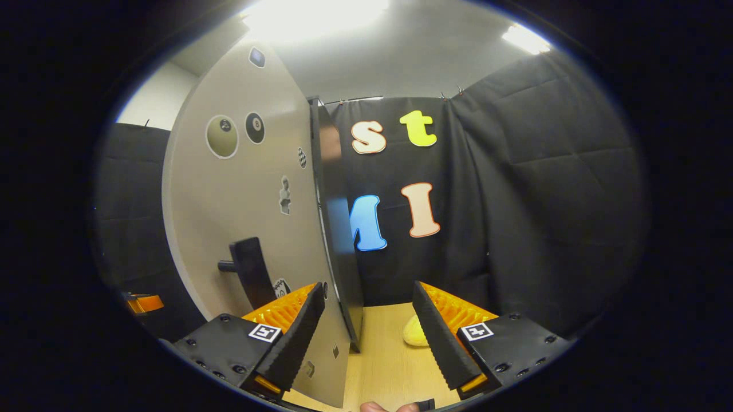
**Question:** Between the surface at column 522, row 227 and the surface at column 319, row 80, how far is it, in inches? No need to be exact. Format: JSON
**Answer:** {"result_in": 64}

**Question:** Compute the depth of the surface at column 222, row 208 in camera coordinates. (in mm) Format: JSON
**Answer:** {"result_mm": 128}

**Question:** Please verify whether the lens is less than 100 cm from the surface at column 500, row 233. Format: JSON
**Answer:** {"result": true}

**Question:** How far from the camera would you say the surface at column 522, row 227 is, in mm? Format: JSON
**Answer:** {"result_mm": 601}

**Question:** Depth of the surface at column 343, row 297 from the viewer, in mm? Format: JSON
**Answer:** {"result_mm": 421}

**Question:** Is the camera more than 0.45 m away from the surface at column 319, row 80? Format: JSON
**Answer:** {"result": true}

